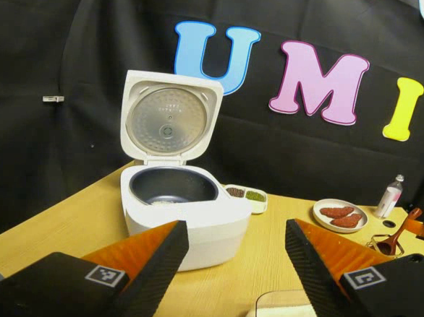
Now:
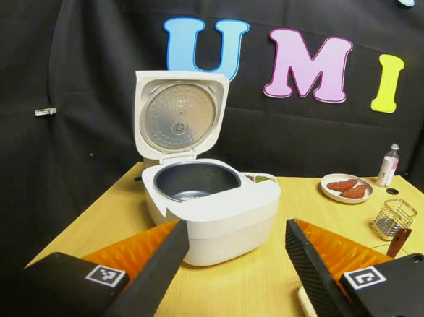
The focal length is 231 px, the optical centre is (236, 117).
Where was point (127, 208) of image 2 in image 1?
[107, 203]
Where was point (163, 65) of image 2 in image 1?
[170, 67]
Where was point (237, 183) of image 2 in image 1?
[214, 195]
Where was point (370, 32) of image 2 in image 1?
[389, 51]
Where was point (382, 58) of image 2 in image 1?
[400, 81]
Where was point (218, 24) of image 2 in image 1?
[229, 31]
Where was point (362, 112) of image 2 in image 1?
[372, 137]
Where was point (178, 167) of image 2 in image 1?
[159, 171]
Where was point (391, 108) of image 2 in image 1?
[404, 136]
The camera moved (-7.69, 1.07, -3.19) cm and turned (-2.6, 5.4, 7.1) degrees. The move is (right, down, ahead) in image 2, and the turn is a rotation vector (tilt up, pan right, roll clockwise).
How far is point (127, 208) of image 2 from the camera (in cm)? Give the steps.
In image 1: (107, 203)
Lens distortion: too large to triangulate
Estimated depth ≈ 55.1 cm
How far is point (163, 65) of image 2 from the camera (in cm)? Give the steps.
In image 1: (170, 67)
Lens distortion: too large to triangulate
Estimated depth ≈ 85.3 cm
